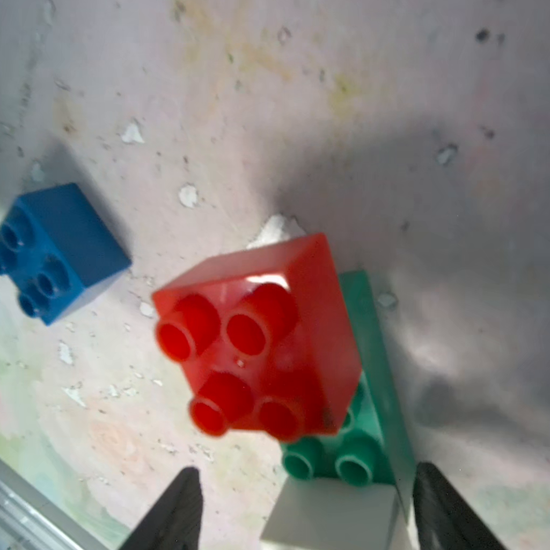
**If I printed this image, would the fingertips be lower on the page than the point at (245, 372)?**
Yes.

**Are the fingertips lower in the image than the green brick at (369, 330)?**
Yes.

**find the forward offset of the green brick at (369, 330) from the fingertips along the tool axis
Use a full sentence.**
In the pointing direction, the distance still to close between the jaws and the green brick at (369, 330) is 1.6 cm.

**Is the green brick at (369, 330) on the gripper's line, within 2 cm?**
No

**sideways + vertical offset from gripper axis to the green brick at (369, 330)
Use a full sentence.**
The in-plane displacement from the gripper axis to the green brick at (369, 330) amounts to 1.9 cm right and 3.2 cm up.

